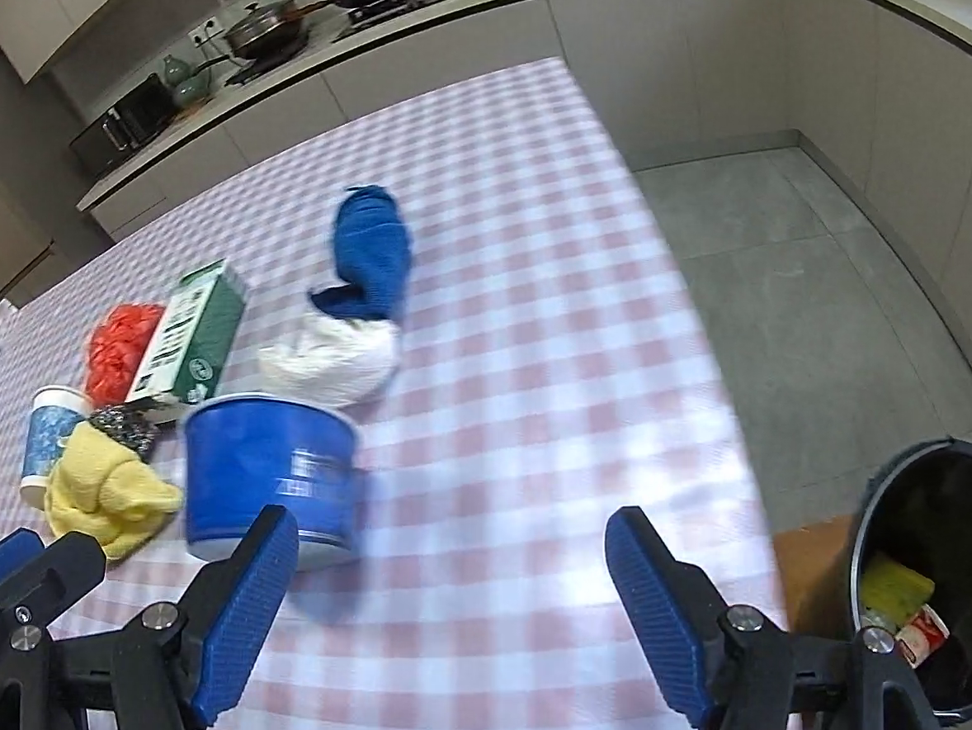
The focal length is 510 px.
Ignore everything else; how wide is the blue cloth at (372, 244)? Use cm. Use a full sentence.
The width across the blue cloth at (372, 244) works out to 4.9 cm.
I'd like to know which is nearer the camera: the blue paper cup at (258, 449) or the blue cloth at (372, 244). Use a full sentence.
Between the blue paper cup at (258, 449) and the blue cloth at (372, 244), the one that comes first in depth is the blue paper cup.
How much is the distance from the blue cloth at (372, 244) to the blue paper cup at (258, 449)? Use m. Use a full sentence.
The estimated distance from the blue paper cup at (258, 449) to the blue cloth at (372, 244) is 0.157 m.
